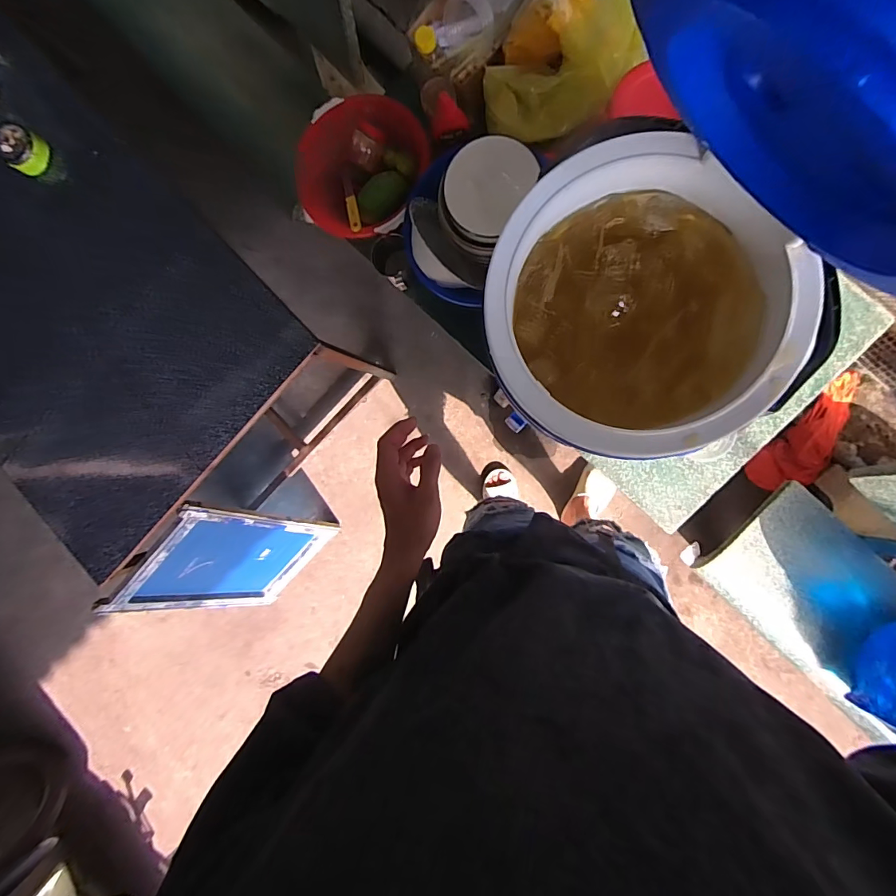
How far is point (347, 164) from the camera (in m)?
0.84
